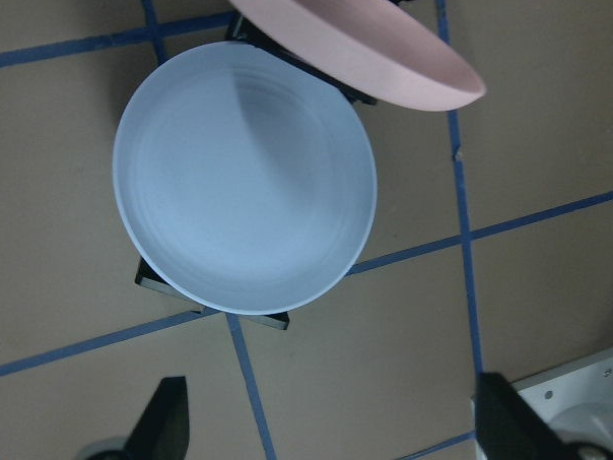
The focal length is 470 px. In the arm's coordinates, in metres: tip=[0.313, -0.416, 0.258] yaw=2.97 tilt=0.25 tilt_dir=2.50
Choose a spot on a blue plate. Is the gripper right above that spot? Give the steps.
Blue plate: pixel (245, 191)
Going straight down, the gripper lands at: (244, 228)
Error right in the image ≈ 0.003 m
Error up in the image ≈ 0.029 m
Image right, in the arm's axes = (cos(yaw), sin(yaw)) = (cos(2.97), sin(2.97)) = (-0.985, 0.171)
Image up, in the arm's axes = (-sin(yaw), cos(yaw)) = (-0.171, -0.985)
Move = error right × image right + error up × image up = 0.003 × (-0.985, 0.171) + 0.029 × (-0.171, -0.985) = (-0.008, -0.028) m
New position = tip + move = (0.313, -0.416) + (-0.008, -0.028) = (0.305, -0.444) m
Distance to move = √((-0.008)² + (-0.028)²) = 0.029 m
Lined up (within 0.02 m)? 0.029 ≥ 0.02, so no
